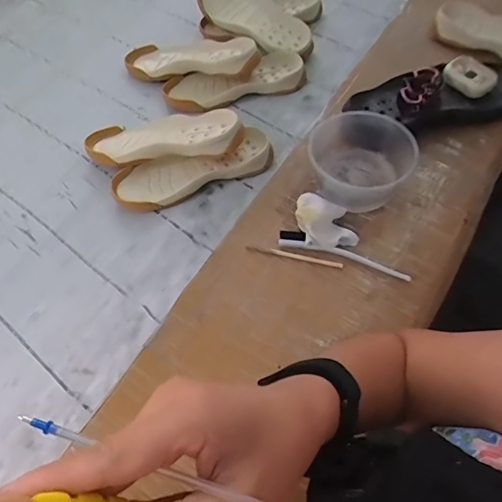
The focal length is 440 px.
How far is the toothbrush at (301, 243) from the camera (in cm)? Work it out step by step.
Edge pixels: (278, 239), (409, 276)
Real size across the view ≈ 17.1 cm
Apparent size = √((409 - 278)² + (276 - 239)²) = 136 px
Depth = focal length × real size / apparent size = 440 × 17.1 / 136 = 55.3 cm
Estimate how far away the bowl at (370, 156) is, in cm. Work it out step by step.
Edge pixels: (308, 158), (418, 158)
Real size across the view ≈ 15.0 cm
Apparent size = 418 - 308 = 110 px
Depth = focal length × real size / apparent size = 440 × 15.0 / 110 = 60.0 cm
